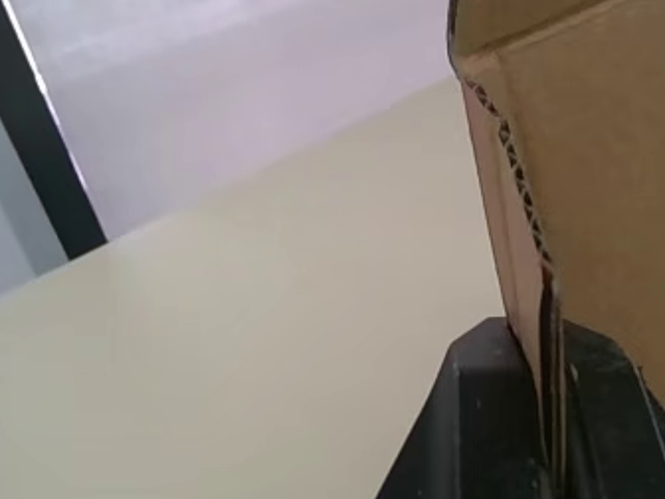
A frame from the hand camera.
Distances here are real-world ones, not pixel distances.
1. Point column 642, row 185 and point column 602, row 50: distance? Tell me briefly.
About 2.2 cm.
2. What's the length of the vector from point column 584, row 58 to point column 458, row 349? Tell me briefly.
Estimated: 4.7 cm.
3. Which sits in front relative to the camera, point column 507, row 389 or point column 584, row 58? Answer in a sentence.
Point column 507, row 389 is nearer the lens.
